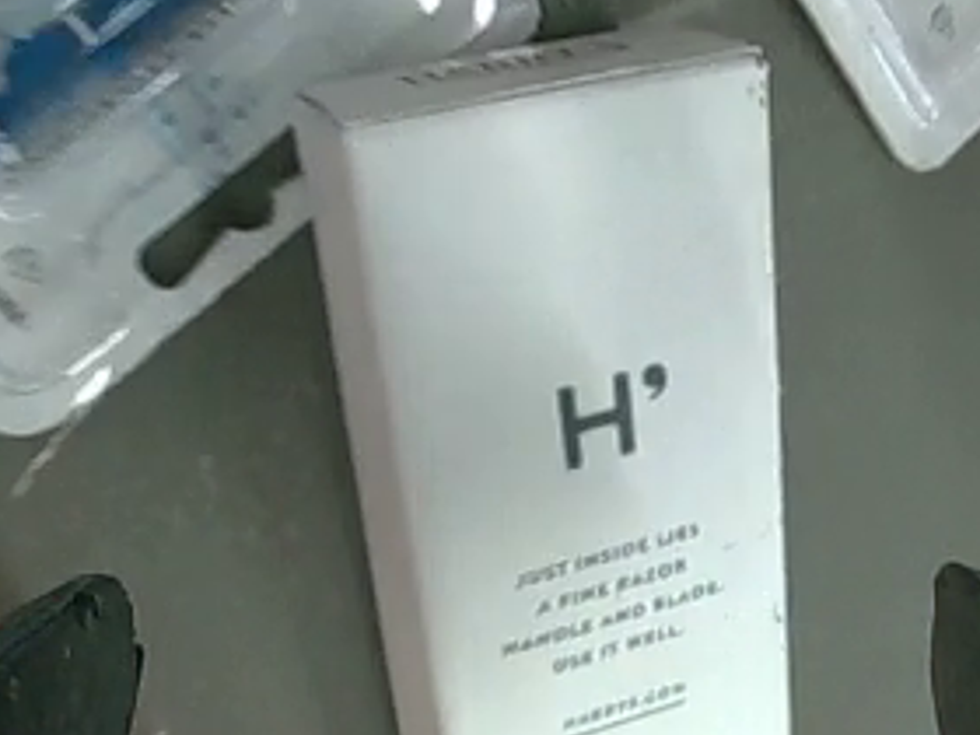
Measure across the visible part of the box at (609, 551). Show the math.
True span ~ 6.1 cm
Endpoints: (375, 591), (782, 523)
Apparent span = sqrt((782 - 375)**2 + (591 - 523)**2) = 413 px
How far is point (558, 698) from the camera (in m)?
0.201
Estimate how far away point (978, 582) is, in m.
0.136
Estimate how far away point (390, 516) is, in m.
0.190
